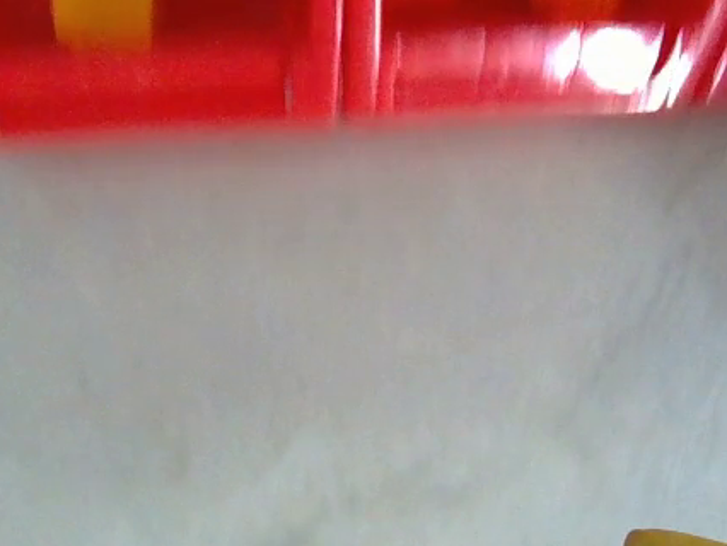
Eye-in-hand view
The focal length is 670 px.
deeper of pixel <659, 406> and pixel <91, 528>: pixel <659, 406>
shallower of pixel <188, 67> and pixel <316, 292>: pixel <188, 67>
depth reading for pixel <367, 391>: 240 mm
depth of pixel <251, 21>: 243 mm
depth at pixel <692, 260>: 270 mm
